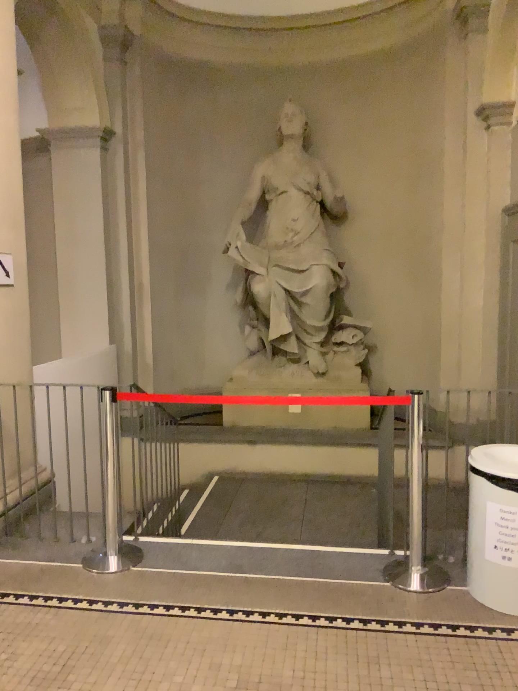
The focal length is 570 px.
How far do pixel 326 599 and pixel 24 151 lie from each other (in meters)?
3.54

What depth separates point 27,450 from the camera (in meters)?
3.95

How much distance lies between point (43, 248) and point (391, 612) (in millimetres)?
3439

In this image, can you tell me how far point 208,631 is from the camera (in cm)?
261

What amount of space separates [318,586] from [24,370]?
8.13ft

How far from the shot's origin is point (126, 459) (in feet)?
11.9

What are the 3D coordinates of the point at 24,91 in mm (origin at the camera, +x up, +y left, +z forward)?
(1787, 1697, 4156)

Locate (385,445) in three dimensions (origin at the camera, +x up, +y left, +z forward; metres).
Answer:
(-0.64, -0.76, 3.40)

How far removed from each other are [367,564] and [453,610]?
0.56 m

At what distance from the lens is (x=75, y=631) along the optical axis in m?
2.64

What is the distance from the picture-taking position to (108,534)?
11.1 feet

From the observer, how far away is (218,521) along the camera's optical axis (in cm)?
491

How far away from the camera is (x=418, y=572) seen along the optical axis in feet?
10.00

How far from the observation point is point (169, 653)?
249 cm

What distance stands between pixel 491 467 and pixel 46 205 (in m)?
3.63

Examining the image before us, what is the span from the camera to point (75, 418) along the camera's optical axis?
3.55m

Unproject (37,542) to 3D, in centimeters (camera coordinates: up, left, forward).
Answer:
(-124, 134, 348)
